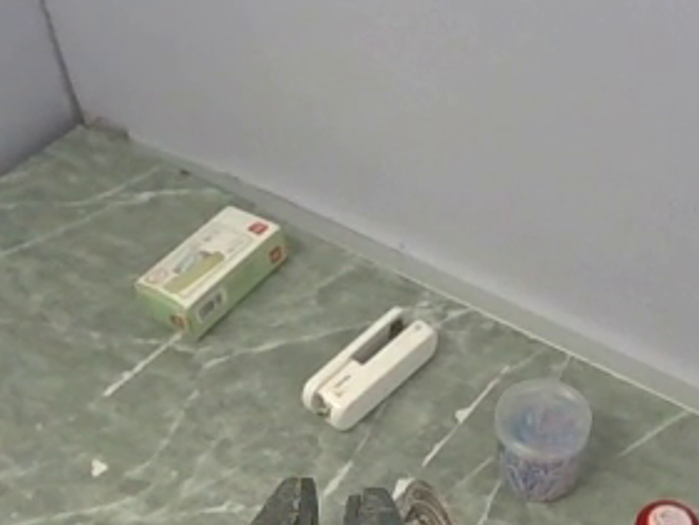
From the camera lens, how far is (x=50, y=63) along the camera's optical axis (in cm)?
95.8

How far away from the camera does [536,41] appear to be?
616 millimetres

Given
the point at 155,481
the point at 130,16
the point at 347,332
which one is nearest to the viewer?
the point at 155,481

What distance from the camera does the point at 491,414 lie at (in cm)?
66.9

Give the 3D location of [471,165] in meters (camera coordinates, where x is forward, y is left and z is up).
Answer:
(0.713, -0.088, 0.068)

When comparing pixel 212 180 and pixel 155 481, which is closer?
pixel 155 481

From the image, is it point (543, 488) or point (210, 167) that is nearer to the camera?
point (543, 488)

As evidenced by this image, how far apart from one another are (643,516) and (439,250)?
32.0 cm

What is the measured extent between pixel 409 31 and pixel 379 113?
83 millimetres

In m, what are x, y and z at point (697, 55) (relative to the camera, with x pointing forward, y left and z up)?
(0.552, -0.193, 0.113)

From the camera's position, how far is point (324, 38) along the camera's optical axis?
28.85 inches

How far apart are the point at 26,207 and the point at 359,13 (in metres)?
0.366

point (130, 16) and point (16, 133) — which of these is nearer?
point (130, 16)

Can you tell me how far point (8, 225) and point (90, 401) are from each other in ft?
0.771

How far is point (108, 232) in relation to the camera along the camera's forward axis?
847 millimetres

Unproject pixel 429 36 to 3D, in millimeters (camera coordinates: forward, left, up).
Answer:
(669, -53, 148)

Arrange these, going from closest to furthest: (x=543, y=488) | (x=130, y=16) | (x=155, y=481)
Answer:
1. (x=543, y=488)
2. (x=155, y=481)
3. (x=130, y=16)

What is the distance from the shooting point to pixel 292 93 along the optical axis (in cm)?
79.2

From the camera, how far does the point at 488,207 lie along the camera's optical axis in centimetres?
72.7

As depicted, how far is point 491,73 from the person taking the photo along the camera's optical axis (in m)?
0.655

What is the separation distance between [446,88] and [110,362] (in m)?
0.315

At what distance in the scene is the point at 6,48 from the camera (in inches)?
35.98

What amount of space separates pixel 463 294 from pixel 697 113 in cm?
25.1
